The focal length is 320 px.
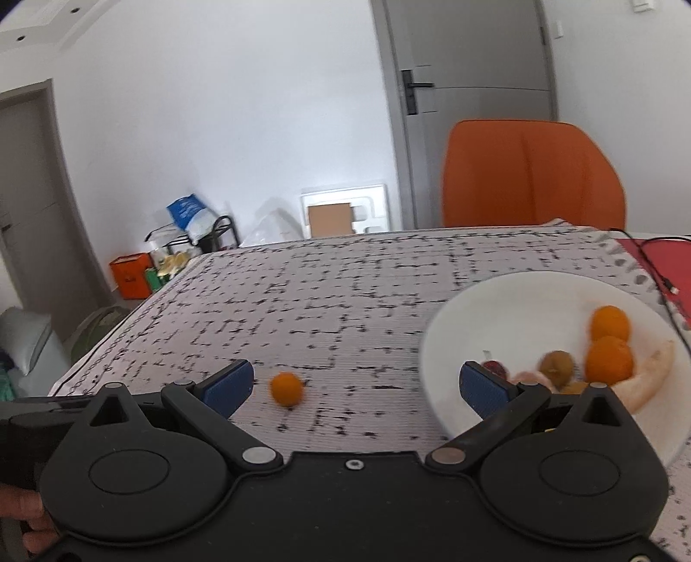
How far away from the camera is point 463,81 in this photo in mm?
1278

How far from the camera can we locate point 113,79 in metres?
1.427

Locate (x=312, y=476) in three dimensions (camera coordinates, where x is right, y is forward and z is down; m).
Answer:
(-0.008, 0.051, 0.035)

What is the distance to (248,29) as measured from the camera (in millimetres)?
1267

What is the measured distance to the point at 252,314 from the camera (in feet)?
1.107

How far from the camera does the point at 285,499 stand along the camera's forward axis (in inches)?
1.75

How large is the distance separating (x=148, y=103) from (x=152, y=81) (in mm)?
151

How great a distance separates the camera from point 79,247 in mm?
1903

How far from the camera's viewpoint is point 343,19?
1.204 metres

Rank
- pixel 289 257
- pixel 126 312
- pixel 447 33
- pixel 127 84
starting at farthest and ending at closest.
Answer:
pixel 126 312 → pixel 127 84 → pixel 447 33 → pixel 289 257

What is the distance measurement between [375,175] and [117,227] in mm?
2052

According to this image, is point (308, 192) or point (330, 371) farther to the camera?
point (308, 192)

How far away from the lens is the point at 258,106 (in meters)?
1.506

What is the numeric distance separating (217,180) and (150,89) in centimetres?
83.6

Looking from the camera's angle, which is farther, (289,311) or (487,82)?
(487,82)

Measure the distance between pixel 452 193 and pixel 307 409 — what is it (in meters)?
0.519

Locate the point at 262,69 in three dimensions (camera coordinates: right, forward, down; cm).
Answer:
(-49.0, 139.2, -115.1)

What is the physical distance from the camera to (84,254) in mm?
1964

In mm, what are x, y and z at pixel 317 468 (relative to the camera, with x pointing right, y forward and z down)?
(-7, 53, 34)

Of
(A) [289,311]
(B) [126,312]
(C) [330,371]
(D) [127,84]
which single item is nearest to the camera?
(C) [330,371]

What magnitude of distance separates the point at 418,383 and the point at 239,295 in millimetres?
254

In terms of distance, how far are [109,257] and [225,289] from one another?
2.685 m
